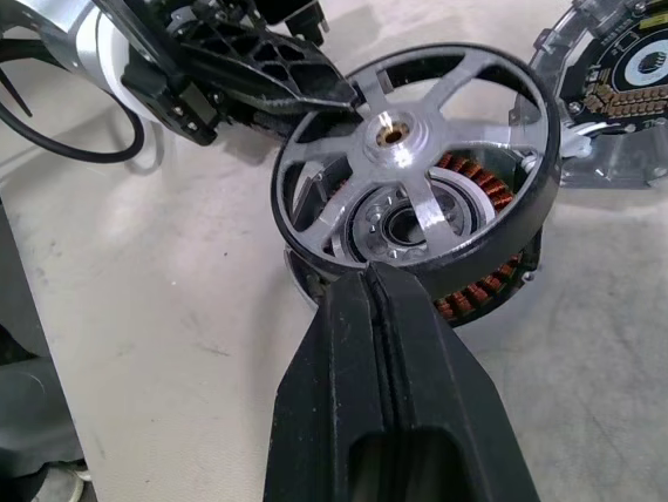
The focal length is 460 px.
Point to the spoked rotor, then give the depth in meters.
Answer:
(415, 164), 0.129 meters

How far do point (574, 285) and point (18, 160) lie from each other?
0.329m

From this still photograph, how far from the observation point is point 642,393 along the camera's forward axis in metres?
0.139

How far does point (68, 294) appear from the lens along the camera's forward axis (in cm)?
22.4

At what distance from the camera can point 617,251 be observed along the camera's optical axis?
0.527ft

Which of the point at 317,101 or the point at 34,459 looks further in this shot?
the point at 34,459

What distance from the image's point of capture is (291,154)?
5.63 inches

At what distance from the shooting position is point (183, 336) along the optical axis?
193mm

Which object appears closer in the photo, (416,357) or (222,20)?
(416,357)

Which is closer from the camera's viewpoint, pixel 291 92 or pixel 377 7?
pixel 291 92

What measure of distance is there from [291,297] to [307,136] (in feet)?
0.224

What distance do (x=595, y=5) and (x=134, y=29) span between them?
16.1cm

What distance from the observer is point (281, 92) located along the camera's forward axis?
14.3 centimetres

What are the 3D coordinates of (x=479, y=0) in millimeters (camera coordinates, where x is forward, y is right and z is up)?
(246, 78, 135)

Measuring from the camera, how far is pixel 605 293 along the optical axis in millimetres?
156

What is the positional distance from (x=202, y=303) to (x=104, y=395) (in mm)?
55

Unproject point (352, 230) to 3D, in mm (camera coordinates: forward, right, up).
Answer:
(130, 5, 6)

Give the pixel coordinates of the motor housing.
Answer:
(489, 278)

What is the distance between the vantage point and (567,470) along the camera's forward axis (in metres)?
0.135
